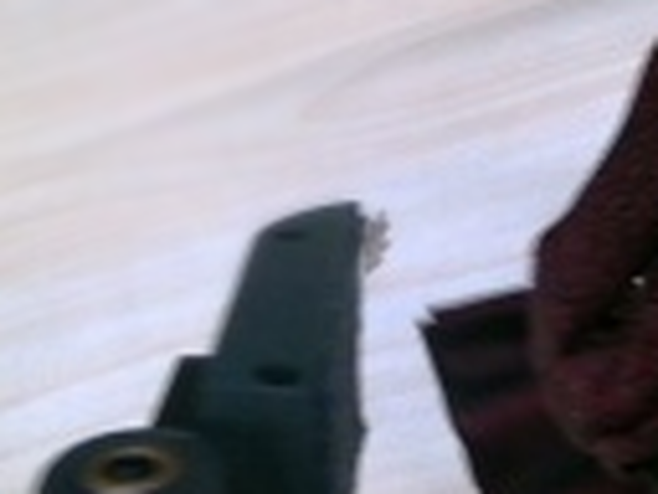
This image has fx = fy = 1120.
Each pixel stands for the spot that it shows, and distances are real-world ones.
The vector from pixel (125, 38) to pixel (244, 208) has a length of 6.1 cm.
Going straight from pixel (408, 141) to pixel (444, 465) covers 8.1 cm.
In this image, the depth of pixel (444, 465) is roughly 24.2 cm.
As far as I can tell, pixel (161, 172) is 28.3 cm from the camera.
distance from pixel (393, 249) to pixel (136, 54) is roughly 8.9 cm
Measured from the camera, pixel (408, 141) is 27.4 cm away.
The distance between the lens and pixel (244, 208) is 27.5 cm.
